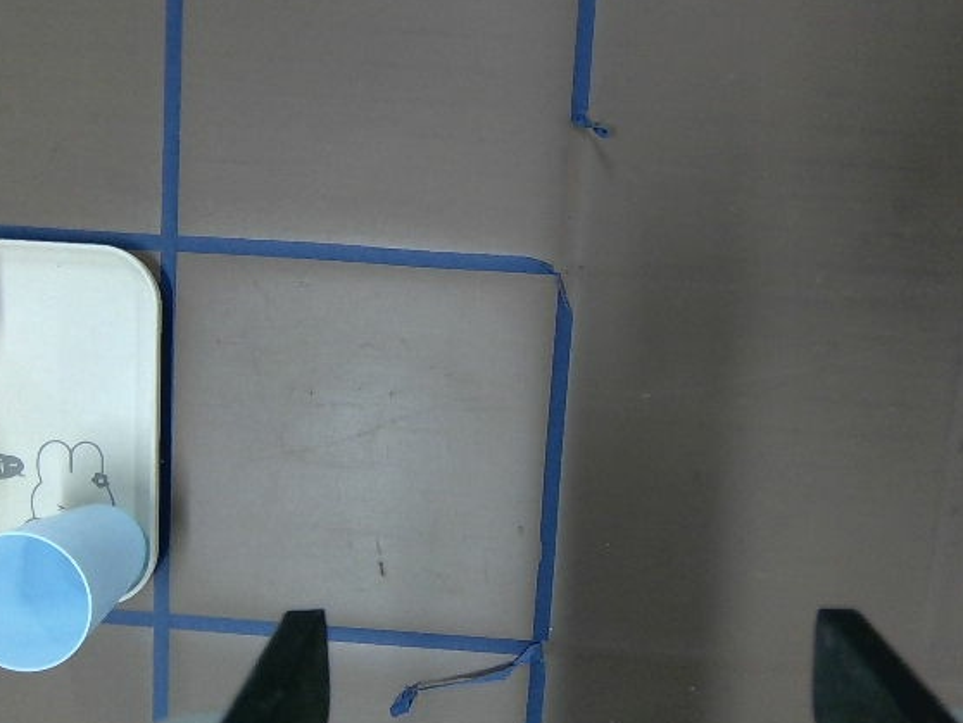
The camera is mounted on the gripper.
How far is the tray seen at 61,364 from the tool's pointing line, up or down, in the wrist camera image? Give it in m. 0.004 up
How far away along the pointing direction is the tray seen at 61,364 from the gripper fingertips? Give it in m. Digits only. 0.328
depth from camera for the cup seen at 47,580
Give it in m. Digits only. 0.477
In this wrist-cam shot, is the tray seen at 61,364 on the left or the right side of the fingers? left
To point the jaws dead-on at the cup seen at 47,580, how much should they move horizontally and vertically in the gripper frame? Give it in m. 0.295 to the left; 0.123 down
